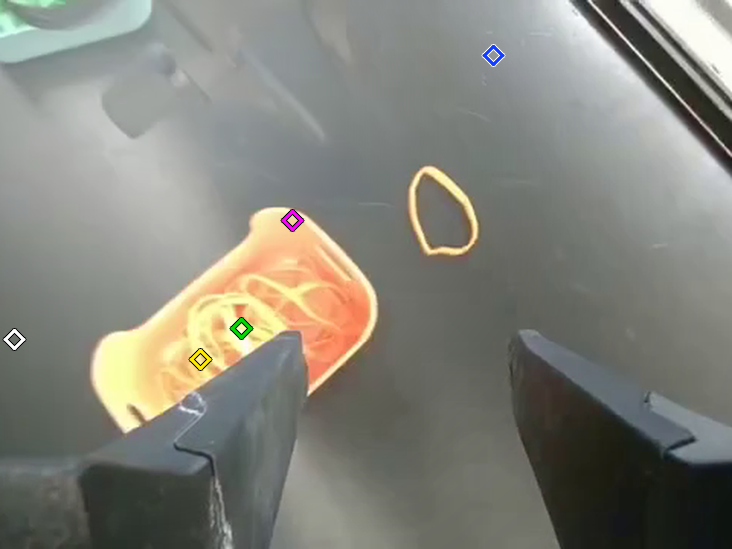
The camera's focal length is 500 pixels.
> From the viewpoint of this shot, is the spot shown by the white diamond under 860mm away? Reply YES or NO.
YES
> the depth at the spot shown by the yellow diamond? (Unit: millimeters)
325mm
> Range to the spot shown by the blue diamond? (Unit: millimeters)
412mm
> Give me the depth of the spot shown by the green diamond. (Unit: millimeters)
322mm
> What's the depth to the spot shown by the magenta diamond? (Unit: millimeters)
311mm
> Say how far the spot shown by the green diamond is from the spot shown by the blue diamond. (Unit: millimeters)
302mm
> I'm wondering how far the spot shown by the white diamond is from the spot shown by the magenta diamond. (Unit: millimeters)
222mm
